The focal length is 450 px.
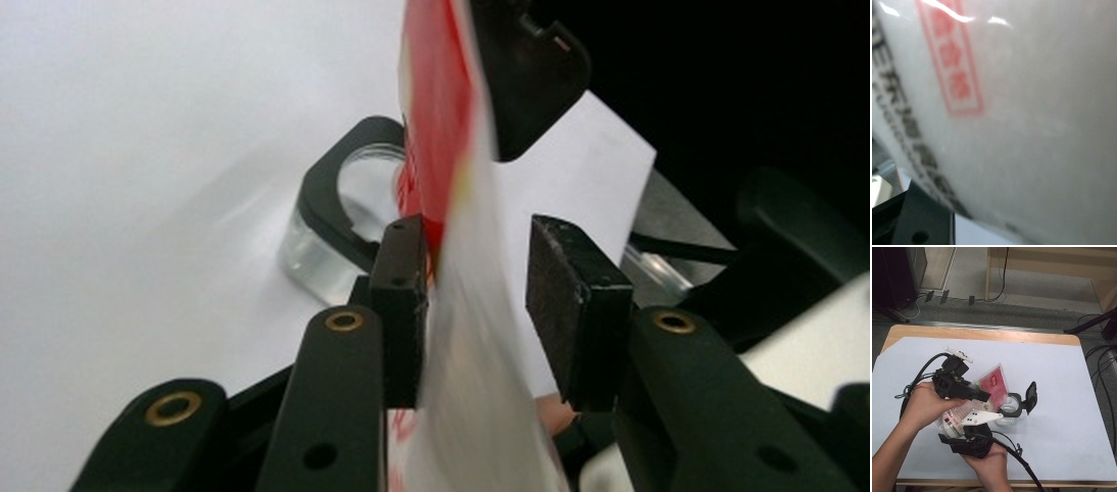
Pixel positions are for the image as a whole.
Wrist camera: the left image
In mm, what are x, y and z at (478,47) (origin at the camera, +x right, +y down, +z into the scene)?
(19, -86, 193)

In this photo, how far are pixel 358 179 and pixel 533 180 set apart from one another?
15.1 centimetres

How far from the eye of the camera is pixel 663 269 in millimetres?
1338

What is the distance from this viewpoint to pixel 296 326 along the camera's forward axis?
0.821 ft

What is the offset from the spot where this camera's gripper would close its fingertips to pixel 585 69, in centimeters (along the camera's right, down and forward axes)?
(5.3, -7.6, 7.3)

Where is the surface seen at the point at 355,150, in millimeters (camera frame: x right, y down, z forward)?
(-38, -46, 212)

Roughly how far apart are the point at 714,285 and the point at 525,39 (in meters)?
0.384

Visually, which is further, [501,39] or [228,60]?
[228,60]

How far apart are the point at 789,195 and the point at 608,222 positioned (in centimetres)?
14.2

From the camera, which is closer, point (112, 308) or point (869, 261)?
point (112, 308)

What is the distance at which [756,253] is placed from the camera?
384mm

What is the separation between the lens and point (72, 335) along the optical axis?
8.05 inches

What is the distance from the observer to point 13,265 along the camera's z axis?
8.05 inches

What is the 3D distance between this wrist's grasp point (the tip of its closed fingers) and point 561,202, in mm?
286

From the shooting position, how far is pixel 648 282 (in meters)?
1.298

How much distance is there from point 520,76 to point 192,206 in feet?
0.622

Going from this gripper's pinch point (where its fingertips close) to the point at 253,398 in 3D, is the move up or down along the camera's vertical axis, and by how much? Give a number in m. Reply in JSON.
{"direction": "down", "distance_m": 0.022}

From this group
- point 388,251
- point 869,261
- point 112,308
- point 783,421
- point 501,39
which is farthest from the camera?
point 869,261

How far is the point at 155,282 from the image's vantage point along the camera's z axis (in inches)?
8.95

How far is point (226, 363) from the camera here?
228 millimetres

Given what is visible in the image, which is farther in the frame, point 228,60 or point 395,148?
point 228,60

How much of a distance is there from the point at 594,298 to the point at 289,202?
0.769ft

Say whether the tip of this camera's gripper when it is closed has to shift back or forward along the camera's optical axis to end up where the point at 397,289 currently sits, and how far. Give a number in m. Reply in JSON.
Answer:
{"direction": "back", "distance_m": 0.031}

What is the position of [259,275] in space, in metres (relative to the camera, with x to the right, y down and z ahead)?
(-0.099, 0.017, 0.252)

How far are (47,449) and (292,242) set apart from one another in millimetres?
142

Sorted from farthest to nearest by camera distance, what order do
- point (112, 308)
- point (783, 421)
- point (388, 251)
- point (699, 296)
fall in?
point (699, 296)
point (112, 308)
point (388, 251)
point (783, 421)

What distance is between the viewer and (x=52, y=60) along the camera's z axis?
24.6 cm
